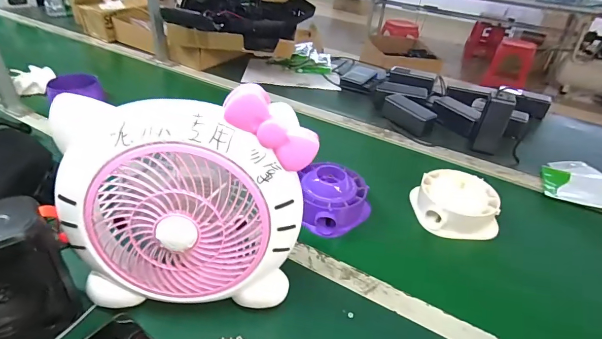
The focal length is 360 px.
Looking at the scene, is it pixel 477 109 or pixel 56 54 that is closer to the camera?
pixel 477 109

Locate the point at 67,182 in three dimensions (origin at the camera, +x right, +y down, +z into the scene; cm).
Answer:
(-23.6, 1.3, 36.3)

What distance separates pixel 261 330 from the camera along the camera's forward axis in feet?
1.437

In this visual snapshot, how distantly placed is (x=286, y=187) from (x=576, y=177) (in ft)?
2.187

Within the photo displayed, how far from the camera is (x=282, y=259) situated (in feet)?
1.428

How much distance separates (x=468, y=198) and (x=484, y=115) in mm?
236

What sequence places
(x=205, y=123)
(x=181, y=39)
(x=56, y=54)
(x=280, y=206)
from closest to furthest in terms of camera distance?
(x=205, y=123), (x=280, y=206), (x=181, y=39), (x=56, y=54)

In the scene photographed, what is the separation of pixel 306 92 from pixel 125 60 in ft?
2.109

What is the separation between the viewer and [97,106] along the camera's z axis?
0.337m

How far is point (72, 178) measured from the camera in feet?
1.182

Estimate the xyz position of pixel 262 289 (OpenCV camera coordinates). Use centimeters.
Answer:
(-4.6, 14.3, 43.3)

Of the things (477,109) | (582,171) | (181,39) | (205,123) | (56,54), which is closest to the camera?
(205,123)

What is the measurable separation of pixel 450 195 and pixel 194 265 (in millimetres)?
447

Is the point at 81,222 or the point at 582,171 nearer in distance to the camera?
the point at 81,222

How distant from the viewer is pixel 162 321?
43.2cm

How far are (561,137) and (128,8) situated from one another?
4.508ft

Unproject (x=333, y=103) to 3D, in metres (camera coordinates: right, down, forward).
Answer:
(0.095, -0.194, 1.068)

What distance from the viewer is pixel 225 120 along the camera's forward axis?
1.141ft

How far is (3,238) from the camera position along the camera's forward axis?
33.4 cm

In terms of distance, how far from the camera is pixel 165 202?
360mm

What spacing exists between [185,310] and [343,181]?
0.312 m

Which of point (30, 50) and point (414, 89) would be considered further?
point (30, 50)

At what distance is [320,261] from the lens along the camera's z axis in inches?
20.77
